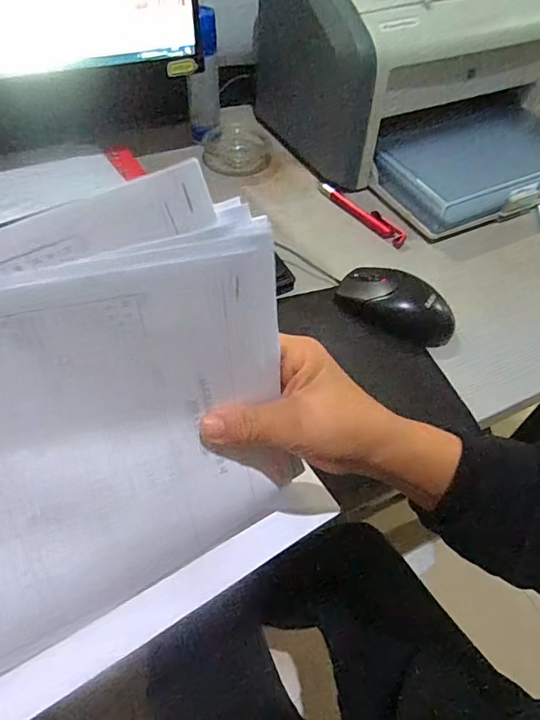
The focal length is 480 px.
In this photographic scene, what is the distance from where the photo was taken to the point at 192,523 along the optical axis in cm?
28.6

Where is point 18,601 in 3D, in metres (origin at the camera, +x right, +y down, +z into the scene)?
(-0.134, 0.128, 0.258)

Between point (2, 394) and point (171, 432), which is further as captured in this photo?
point (171, 432)

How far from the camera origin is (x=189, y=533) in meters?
0.287

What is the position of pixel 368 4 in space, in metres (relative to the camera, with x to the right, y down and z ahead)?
(0.102, -0.370, 0.505)

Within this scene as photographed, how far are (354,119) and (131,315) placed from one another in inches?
16.49

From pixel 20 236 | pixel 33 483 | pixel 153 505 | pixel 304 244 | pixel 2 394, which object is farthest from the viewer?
pixel 304 244

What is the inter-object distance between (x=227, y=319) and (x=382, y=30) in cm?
41.7

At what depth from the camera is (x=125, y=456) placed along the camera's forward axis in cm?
26.2

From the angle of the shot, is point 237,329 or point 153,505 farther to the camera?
point 153,505

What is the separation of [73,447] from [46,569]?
70mm

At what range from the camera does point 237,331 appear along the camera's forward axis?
0.247 m

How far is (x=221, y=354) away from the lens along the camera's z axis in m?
0.252

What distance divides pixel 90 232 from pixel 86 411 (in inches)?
3.60

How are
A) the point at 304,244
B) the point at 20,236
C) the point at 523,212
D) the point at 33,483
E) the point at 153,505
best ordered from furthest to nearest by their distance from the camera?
the point at 523,212
the point at 304,244
the point at 153,505
the point at 33,483
the point at 20,236

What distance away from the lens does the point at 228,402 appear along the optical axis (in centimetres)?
26.7

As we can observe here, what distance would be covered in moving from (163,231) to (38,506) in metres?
0.155

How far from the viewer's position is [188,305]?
0.229m

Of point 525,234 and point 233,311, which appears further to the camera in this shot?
point 525,234

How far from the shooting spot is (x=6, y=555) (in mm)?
251

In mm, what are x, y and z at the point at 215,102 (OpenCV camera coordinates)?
(-67, -320, 602)

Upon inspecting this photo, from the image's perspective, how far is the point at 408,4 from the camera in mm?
503

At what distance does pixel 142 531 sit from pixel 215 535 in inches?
1.76
